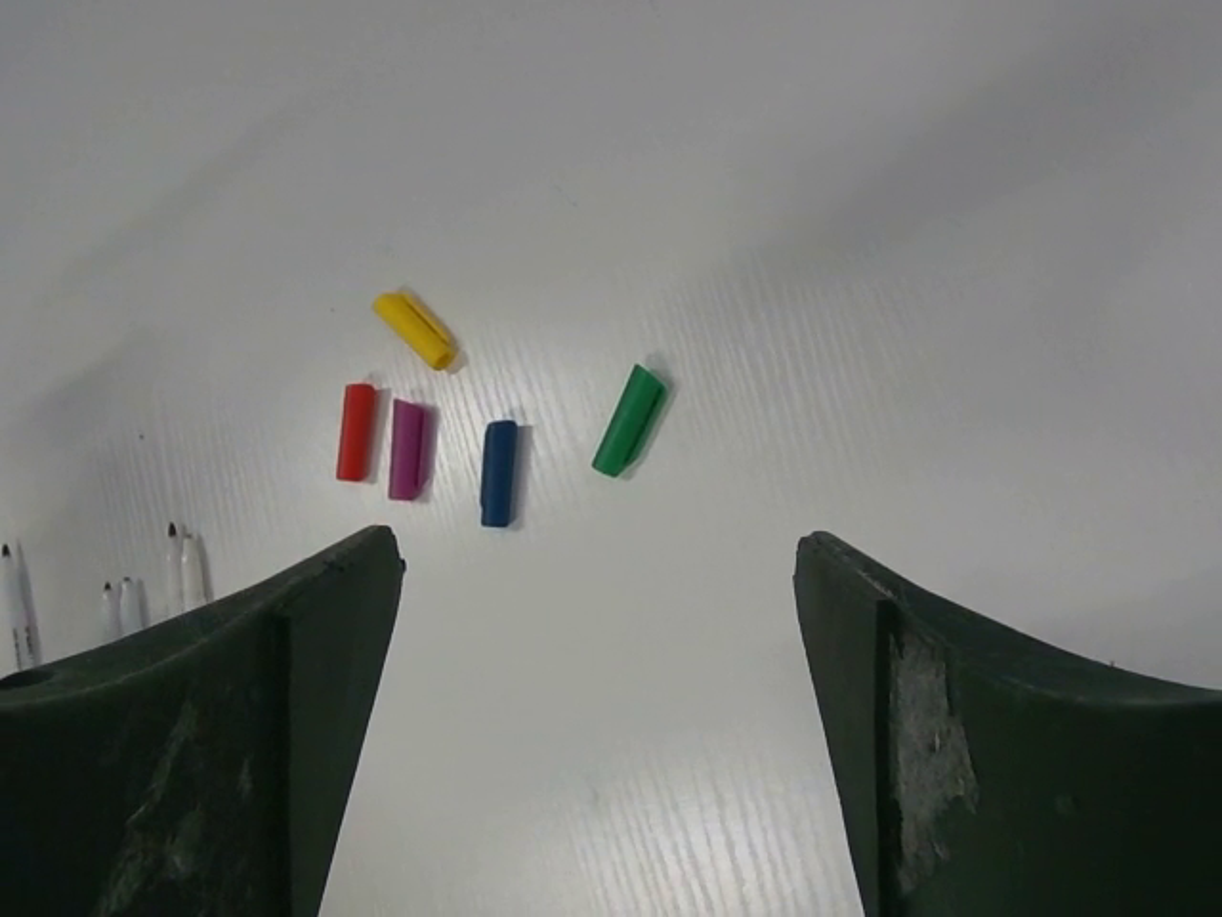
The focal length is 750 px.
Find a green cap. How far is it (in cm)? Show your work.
Pixel: (638, 409)
Edge pixels: (609, 474), (652, 376)
Span in the image = sqrt((652 - 609)^2 + (474 - 376)^2) = 107 px
True span: about 3.9 cm
Distance from the camera = focal length * true span / span in the image = 750 * 3.9 / 107 = 27.3 cm
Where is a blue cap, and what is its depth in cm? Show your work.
Pixel: (503, 430)
Edge pixels: (495, 526), (502, 422)
Span in the image = sqrt((502 - 495)^2 + (526 - 422)^2) = 104 px
True span: about 4.1 cm
Distance from the camera = focal length * true span / span in the image = 750 * 4.1 / 104 = 29.6 cm
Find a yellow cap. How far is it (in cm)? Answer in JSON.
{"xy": [401, 310], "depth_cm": 31.2}
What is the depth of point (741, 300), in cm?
27.3
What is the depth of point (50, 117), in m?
0.41
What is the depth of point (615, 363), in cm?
28.8
